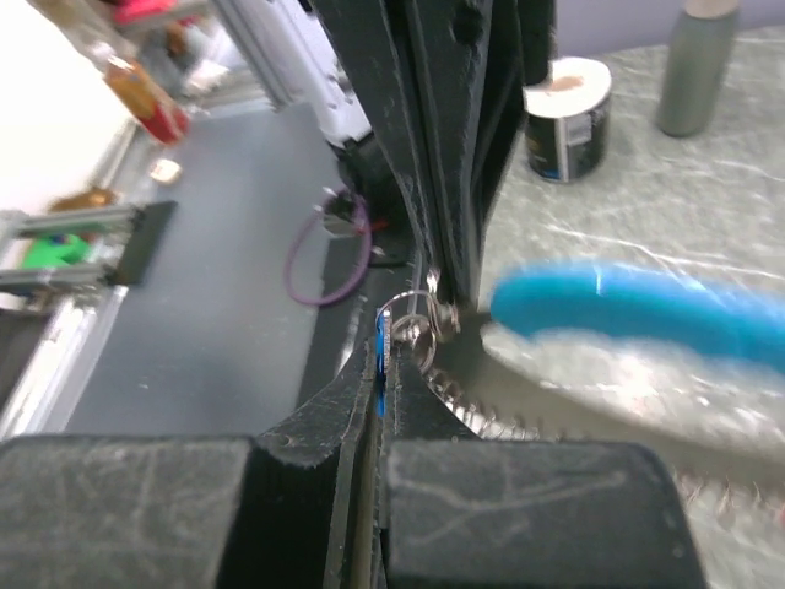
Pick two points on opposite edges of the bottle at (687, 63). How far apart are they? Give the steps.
Real span ≈ 6.1 cm
Edges: (667, 59), (724, 72)
Apparent span = √((724 − 667)² + (72 − 59)²) = 58 px
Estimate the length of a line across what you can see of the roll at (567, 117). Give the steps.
Real span ≈ 13.9 cm
Edges: (567, 58), (567, 180)
Apparent span = 180 − 58 = 122 px
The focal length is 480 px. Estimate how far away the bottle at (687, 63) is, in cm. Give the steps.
Depth = focal length × real span ÷ apparent span = 480 × 6.1 ÷ 58 = 50.5 cm
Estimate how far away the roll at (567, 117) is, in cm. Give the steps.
Depth = focal length × real span ÷ apparent span = 480 × 13.9 ÷ 122 = 54.7 cm
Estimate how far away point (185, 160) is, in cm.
87.2
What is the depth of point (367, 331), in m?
0.570
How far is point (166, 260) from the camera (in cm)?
74.5
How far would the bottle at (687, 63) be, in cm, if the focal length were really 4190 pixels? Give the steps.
Depth = focal length × real span ÷ apparent span = 4190 × 6.1 ÷ 58 = 440.7 cm
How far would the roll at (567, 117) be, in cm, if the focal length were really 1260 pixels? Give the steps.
Depth = focal length × real span ÷ apparent span = 1260 × 13.9 ÷ 122 = 143.6 cm
